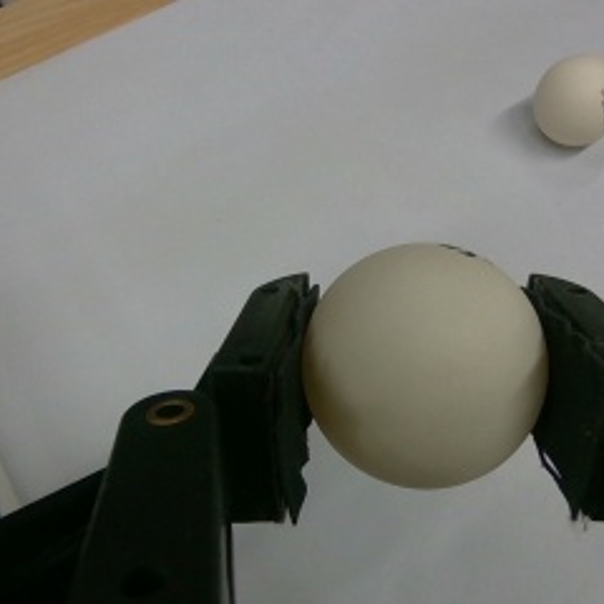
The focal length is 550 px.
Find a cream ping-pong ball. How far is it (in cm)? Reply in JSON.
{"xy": [424, 361], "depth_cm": 7.6}
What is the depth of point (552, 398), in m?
0.086
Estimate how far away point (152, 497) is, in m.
0.056
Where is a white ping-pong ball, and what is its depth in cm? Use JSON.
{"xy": [580, 94], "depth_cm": 23.6}
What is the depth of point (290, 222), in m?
0.244
